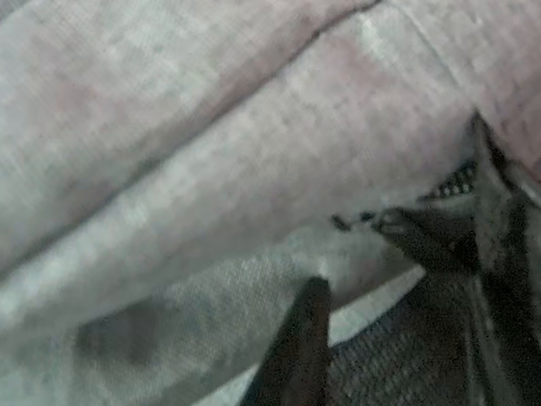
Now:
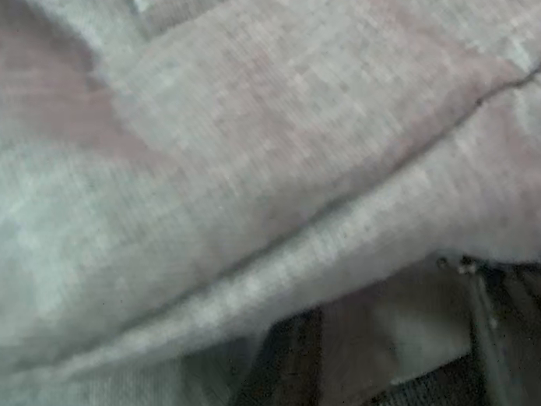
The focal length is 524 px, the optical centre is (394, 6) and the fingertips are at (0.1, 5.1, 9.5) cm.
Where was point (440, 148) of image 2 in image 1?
[268, 88]
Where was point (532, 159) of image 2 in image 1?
[385, 81]
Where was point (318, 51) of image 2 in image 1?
[135, 18]
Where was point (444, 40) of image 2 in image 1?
out of view
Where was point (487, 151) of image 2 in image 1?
[324, 82]
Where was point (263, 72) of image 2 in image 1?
[73, 51]
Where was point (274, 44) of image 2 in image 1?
[90, 21]
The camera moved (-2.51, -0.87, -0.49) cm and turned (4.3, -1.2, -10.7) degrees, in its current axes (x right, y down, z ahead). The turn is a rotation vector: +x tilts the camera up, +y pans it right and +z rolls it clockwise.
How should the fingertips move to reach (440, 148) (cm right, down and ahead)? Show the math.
Same point in image 1: (268, 88)
Lens distortion: small
With the camera's turn undone = (268, 88) rotated by (-4.3, 1.2, 10.7) degrees = (261, 104)
Shift in x = 261 − 440 = -179 px
Pixels from centre = 261 − 394 = -133 px
Depth = (focal length × move right − pixels from centre × move ahead) ÷ shift = (524 × (-2.51) − (-133) × (-0.49)) ÷ (-179) = (-1315.24 − 65.17) ÷ (-179) = -1380.41 ÷ (-179) = 7.7 cm
Right of the camera = (x − centre x) × depth ÷ focal length = (440 − 394) × 7.7 ÷ 524 = 0.7 cm
Down from the camera = (y − centre y) × depth ÷ focal length = (148 − 6) × 7.7 ÷ 524 = 2.1 cm
From the fingertips = (right, down, depth) − fingertips = (0.7, 2.1, 7.7) − (0.1, 5.1, 9.5) = (0.6, -3.0, -1.8) cm
Between the fingers? no
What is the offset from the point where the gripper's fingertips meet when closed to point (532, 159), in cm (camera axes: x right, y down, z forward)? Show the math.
Same point in image 1: (385, 81)
Lens distortion: small
With the camera's turn undone = (385, 81) rotated by (-4.3, 1.2, 10.7) degrees = (378, 119)
Shift in x = 378 − 532 = -154 px
Pixels from centre = 378 − 394 = -16 px
Depth = (focal length × move right − pixels from centre × move ahead) ÷ shift = (524 × (-2.51) − (-16) × (-0.49)) ÷ (-154) = (-1315.24 − 7.84) ÷ (-154) = -1323.08 ÷ (-154) = 8.6 cm
Right of the camera = (x − centre x) × depth ÷ focal length = (532 − 394) × 8.6 ÷ 524 = 2.3 cm
Down from the camera = (y − centre y) × depth ÷ focal length = (159 − 6) × 8.6 ÷ 524 = 2.5 cm
From the fingertips = (right, down, depth) − fingertips = (2.3, 2.5, 8.6) − (0.1, 5.1, 9.5) = (2.2, -2.6, -0.9) cm
Between the fingers? no
